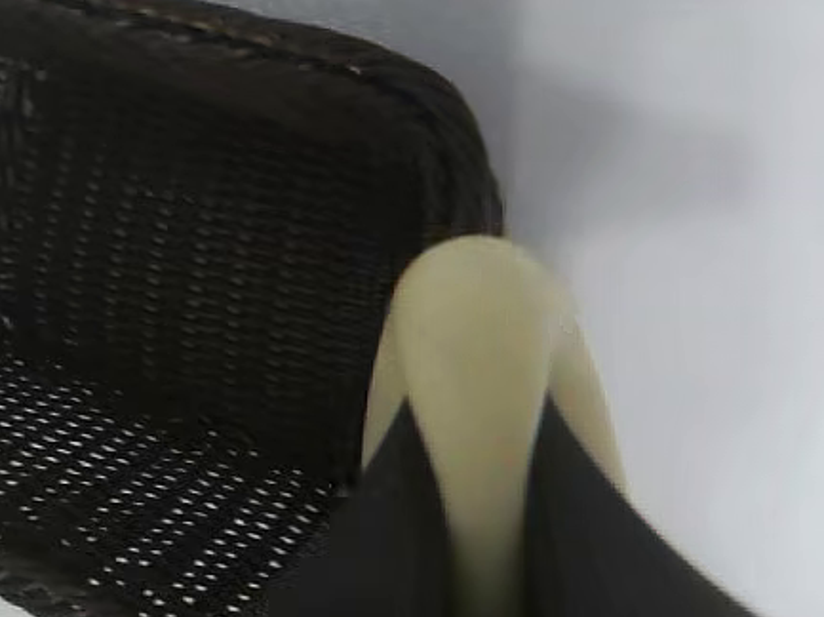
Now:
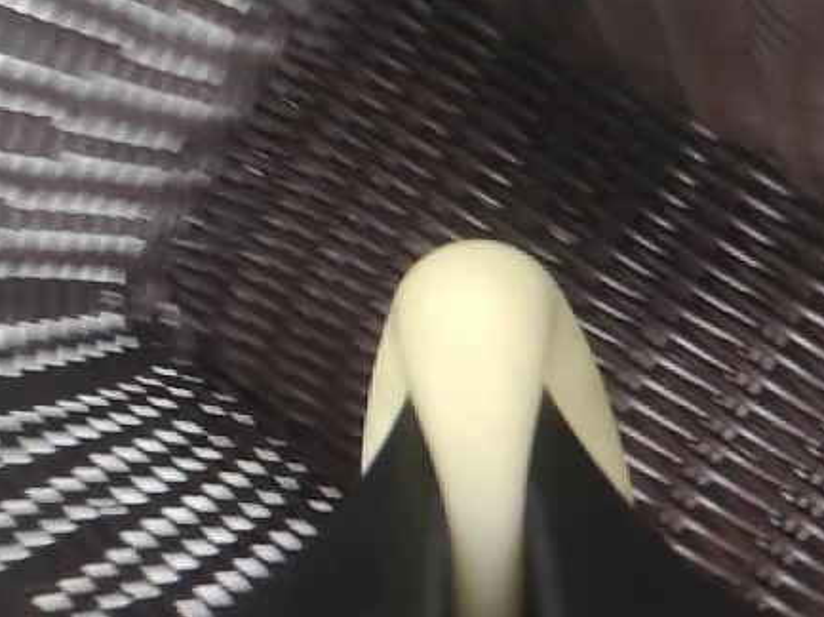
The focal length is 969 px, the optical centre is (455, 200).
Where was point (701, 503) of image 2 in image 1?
[297, 305]
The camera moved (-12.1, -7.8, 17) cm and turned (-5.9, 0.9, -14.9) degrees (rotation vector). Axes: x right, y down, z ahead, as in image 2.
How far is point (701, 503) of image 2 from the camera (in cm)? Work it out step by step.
Same point in image 1: (297, 305)
Lens distortion: small
Without the rotation = (297, 305) rotated by (5.9, -0.9, 14.9) degrees = (273, 160)
Shift in x = 273 - 701 = -428 px
Pixels from centre = 273 - 455 = -182 px
Depth = (focal length * move right - pixels from centre * move ahead) / shift = (969 * (-12.1) - (-182) * 17) / (-428) = (-11724.9 - (-3094)) / (-428) = -8630.9 / (-428) = 20.2 cm
